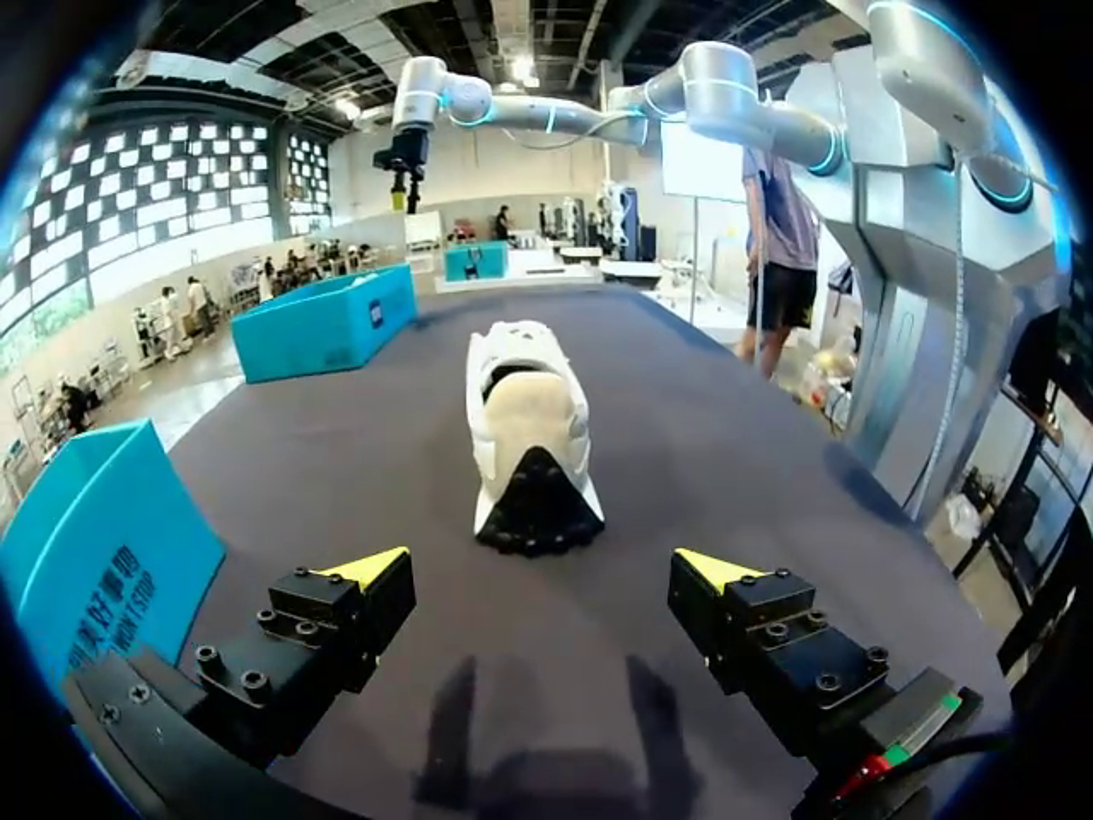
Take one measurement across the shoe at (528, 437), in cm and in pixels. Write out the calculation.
True size ≈ 7.3 cm
Edges: (472, 441), (588, 433)
Size in the image = √((588 − 472)² + (441 − 433)²) = 116 px
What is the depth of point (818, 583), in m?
0.183
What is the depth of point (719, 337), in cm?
275.8
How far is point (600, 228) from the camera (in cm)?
428.0
